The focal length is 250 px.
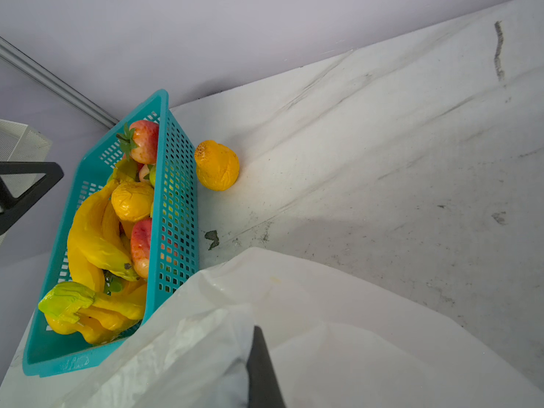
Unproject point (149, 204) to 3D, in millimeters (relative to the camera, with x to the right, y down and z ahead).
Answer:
(-186, 1, 351)

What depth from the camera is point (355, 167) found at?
29.1 centimetres

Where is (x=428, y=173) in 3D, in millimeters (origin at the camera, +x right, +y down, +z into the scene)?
(147, -28, 256)

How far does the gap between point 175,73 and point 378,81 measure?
392 mm

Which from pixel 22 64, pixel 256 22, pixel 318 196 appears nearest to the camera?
pixel 318 196

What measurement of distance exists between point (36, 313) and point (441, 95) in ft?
1.891

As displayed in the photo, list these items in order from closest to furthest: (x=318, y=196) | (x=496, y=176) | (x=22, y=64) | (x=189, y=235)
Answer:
(x=496, y=176), (x=318, y=196), (x=189, y=235), (x=22, y=64)

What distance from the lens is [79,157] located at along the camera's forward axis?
65.3cm

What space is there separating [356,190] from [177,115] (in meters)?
0.426

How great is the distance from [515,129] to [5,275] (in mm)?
937

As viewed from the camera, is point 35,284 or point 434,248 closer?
point 434,248

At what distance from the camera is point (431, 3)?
311 millimetres

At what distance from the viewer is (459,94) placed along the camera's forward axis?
26.9 cm

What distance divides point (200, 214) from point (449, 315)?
309mm

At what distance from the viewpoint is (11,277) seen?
1.781 feet

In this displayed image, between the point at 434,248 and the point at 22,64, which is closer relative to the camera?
the point at 434,248

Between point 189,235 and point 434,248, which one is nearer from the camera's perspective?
point 434,248

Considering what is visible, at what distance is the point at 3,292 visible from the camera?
0.531 meters

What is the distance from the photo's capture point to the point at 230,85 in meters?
0.494

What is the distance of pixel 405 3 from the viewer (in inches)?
12.37

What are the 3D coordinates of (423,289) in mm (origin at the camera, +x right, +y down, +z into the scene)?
(124, 67, 226)

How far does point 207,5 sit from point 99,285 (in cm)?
40.4

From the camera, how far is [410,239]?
0.243m
